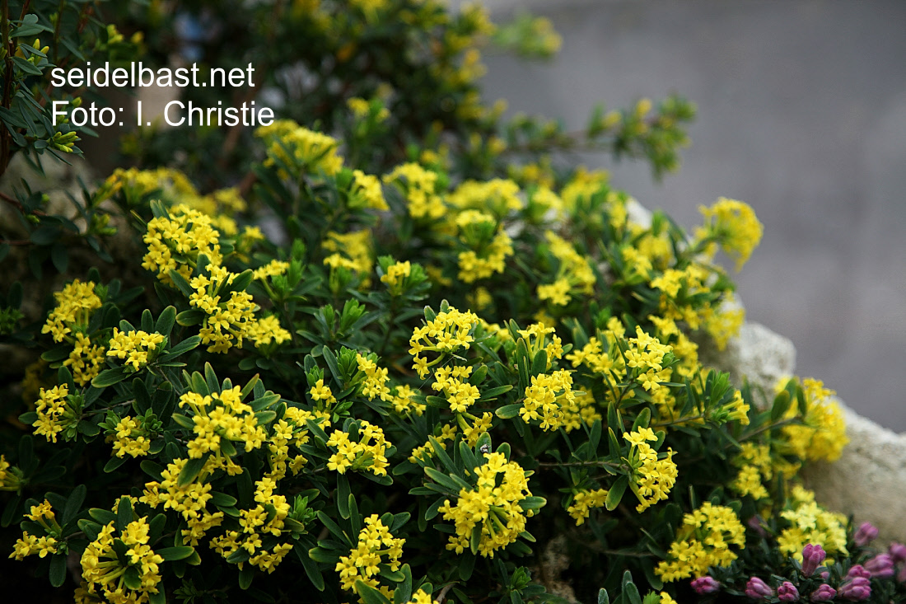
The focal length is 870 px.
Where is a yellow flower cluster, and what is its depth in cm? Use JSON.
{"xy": [490, 506], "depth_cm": 33.0}
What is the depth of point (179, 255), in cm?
36.8
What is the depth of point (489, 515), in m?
0.33
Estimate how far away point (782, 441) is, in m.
0.43
